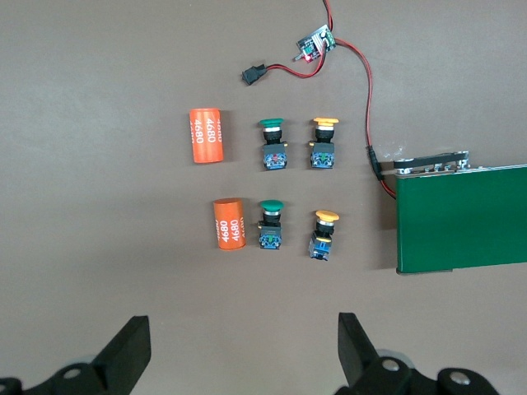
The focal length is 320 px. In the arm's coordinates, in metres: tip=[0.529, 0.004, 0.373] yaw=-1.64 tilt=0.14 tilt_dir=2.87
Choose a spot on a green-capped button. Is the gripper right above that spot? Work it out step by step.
Green-capped button: pixel (272, 206)
Where the gripper would land: (266, 187)
Gap right in the picture ~ 0.010 m
Gap up in the picture ~ -0.025 m
Picture right, in the arm's axes = (cos(yaw), sin(yaw)) = (cos(-1.64), sin(-1.64)) = (-0.069, -0.998)
Picture up, in the arm's axes = (-sin(yaw), cos(yaw)) = (0.998, -0.069)
Move = gap right * picture right + gap up * picture up = 0.010 * (-0.069, -0.998) + (-0.025) * (0.998, -0.069) = (-0.026, -0.008) m
Goal = tip + move = (0.529, 0.004) + (-0.026, -0.008) = (0.503, -0.004) m
Length of the move = sqrt((-0.026)**2 + (-0.008)**2) = 0.027 m
Lined up (within 0.02 m)? 0.027 >= 0.02, so no
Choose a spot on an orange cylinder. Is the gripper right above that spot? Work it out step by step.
Orange cylinder: pixel (206, 123)
Where the gripper would land: (266, 187)
Gap right in the picture ~ -0.086 m
Gap up in the picture ~ 0.105 m
Picture right, in the arm's axes = (cos(yaw), sin(yaw)) = (cos(-1.64), sin(-1.64)) = (-0.069, -0.998)
Picture up, in the arm's axes = (-sin(yaw), cos(yaw)) = (0.998, -0.069)
Move = gap right * picture right + gap up * picture up = -0.086 * (-0.069, -0.998) + 0.105 * (0.998, -0.069) = (0.111, 0.079) m
Goal = tip + move = (0.529, 0.004) + (0.111, 0.079) = (0.640, 0.083) m
Length of the move = sqrt(0.111**2 + 0.079**2) = 0.136 m
Lined up (within 0.02 m)? 0.136 >= 0.02, so no
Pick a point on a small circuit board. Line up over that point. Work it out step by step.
Small circuit board: pixel (311, 44)
Where the gripper would land: (266, 187)
Gap right in the picture ~ 0.074 m
Gap up in the picture ~ 0.221 m
Picture right, in the arm's axes = (cos(yaw), sin(yaw)) = (cos(-1.64), sin(-1.64)) = (-0.069, -0.998)
Picture up, in the arm's axes = (-sin(yaw), cos(yaw)) = (0.998, -0.069)
Move = gap right * picture right + gap up * picture up = 0.074 * (-0.069, -0.998) + 0.221 * (0.998, -0.069) = (0.215, -0.089) m
Goal = tip + move = (0.529, 0.004) + (0.215, -0.089) = (0.744, -0.085) m
Length of the move = sqrt(0.215**2 + (-0.089)**2) = 0.233 m
Lined up before moving (within 0.02 m)? 0.233 >= 0.02, so no
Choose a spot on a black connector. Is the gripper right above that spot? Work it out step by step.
Black connector: pixel (251, 74)
Where the gripper would land: (266, 187)
Gap right in the picture ~ -0.018 m
Gap up in the picture ~ 0.179 m
Picture right, in the arm's axes = (cos(yaw), sin(yaw)) = (cos(-1.64), sin(-1.64)) = (-0.069, -0.998)
Picture up, in the arm's axes = (-sin(yaw), cos(yaw)) = (0.998, -0.069)
Move = gap right * picture right + gap up * picture up = -0.018 * (-0.069, -0.998) + 0.179 * (0.998, -0.069) = (0.180, 0.006) m
Goal = tip + move = (0.529, 0.004) + (0.180, 0.006) = (0.709, 0.010) m
Length of the move = sqrt(0.180**2 + 0.006**2) = 0.180 m
Lined up (within 0.02 m)? 0.180 >= 0.02, so no
